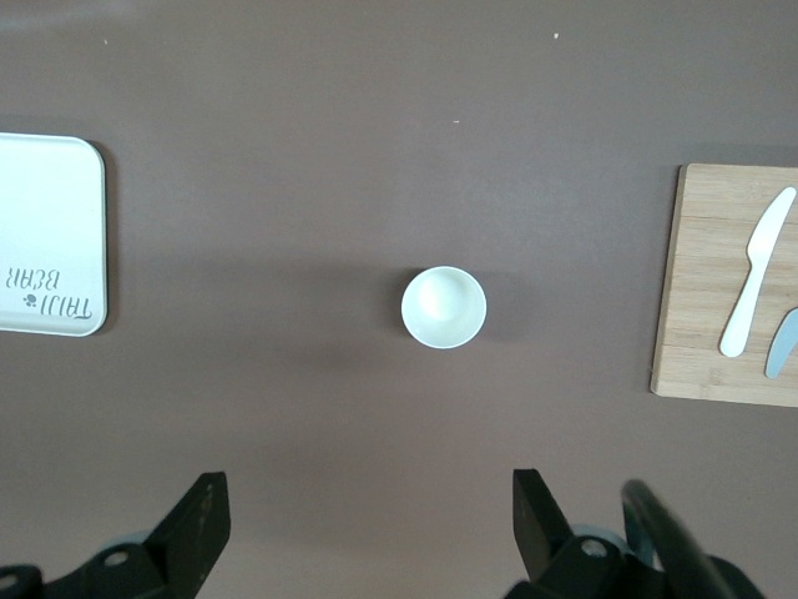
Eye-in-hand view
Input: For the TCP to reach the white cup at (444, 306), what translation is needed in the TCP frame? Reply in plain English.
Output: Head 60 millimetres to the right, 13 millimetres up and 356 millimetres forward.
